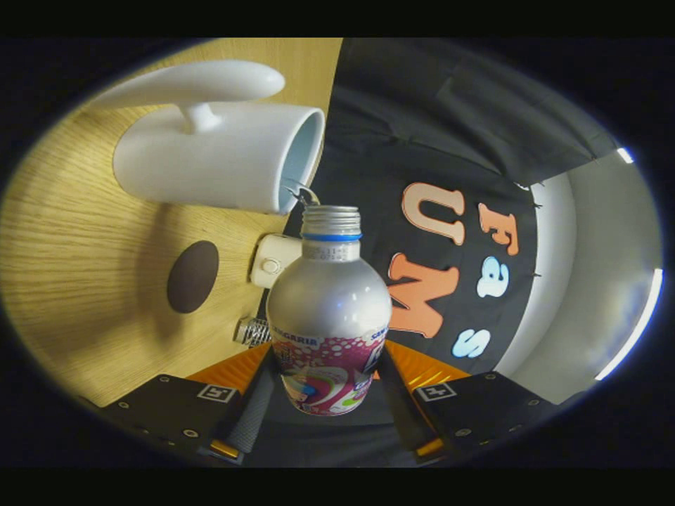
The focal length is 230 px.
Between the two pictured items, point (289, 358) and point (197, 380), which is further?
point (289, 358)

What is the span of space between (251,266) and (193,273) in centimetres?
20.1

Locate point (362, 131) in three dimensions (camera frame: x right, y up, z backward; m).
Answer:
(0.089, 0.463, -0.664)

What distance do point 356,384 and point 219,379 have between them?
7.6 cm

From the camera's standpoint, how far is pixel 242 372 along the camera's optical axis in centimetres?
9.2

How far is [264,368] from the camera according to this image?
0.333 feet

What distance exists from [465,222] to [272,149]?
2.558 feet

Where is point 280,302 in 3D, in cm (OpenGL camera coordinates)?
(-2.6, -2.6, -10.2)

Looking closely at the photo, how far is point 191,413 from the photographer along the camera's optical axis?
4.8 cm

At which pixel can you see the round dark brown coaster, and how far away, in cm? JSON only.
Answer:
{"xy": [193, 276], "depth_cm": 20.6}

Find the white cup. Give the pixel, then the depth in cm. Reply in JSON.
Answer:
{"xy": [216, 158], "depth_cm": 7.2}

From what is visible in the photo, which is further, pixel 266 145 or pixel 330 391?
pixel 330 391

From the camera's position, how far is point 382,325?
0.106 metres

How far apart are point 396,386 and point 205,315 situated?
10.35 inches

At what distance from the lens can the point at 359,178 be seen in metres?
0.680

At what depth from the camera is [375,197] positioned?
683 millimetres

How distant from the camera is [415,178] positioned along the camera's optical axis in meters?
0.687

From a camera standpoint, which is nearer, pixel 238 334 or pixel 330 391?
pixel 330 391

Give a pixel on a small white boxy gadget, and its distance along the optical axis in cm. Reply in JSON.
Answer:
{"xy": [274, 260], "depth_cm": 39.4}

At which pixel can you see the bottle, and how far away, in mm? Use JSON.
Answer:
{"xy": [329, 309], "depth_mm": 95}

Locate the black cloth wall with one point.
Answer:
[427, 140]

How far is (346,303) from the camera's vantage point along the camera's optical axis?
9.7 cm
